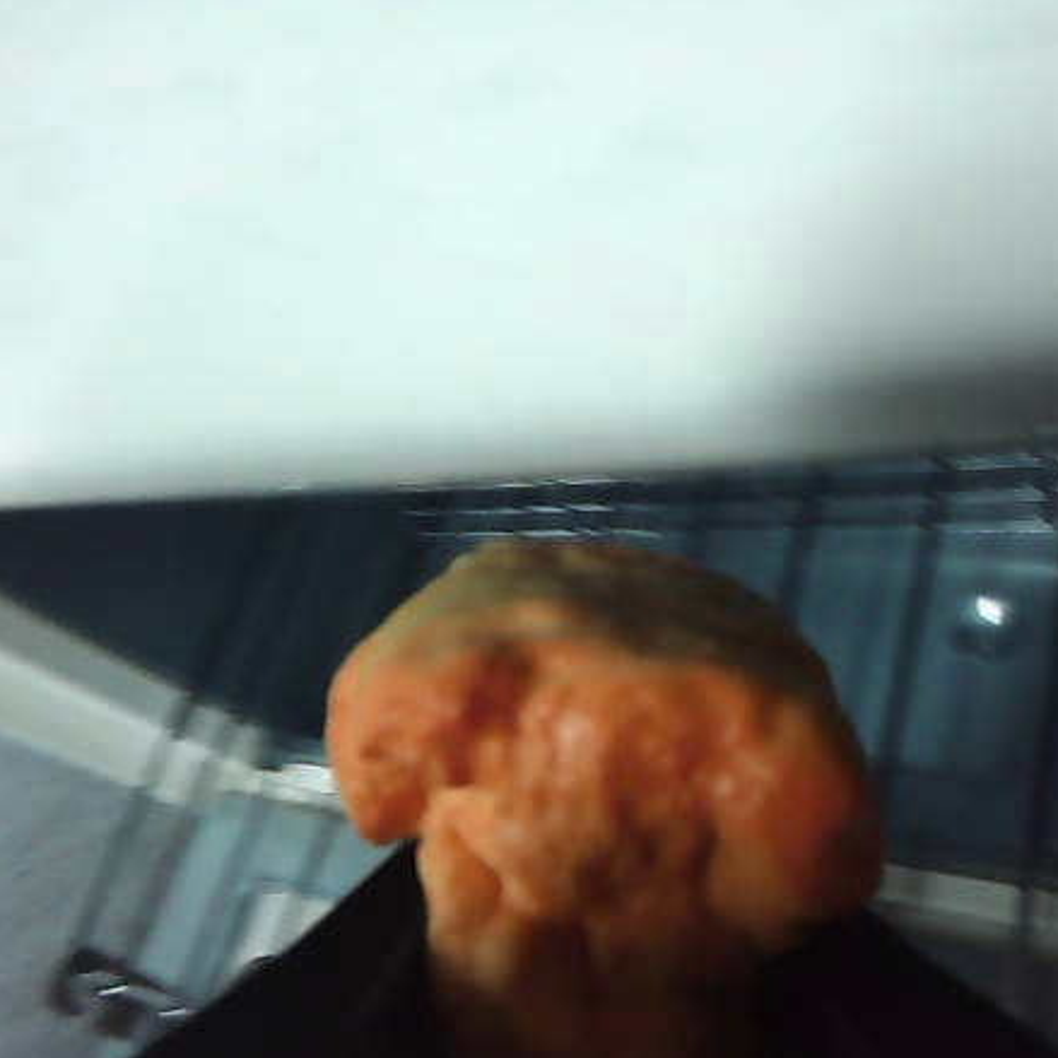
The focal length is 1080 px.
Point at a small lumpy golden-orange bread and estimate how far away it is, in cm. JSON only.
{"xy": [610, 743], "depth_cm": 8.1}
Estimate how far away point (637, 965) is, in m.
0.081
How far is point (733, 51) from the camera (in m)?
0.064
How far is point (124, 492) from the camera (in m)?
0.084
